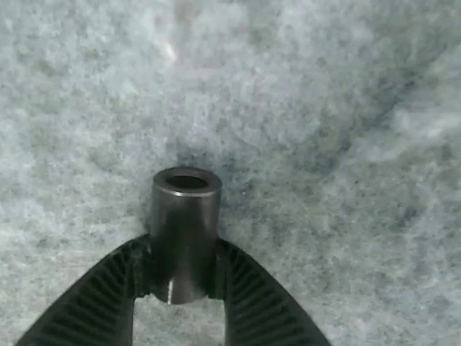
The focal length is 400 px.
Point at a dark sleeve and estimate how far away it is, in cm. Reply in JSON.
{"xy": [184, 228], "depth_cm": 10.2}
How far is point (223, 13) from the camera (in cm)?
10.7
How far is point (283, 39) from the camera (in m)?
0.11
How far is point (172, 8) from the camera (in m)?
0.11
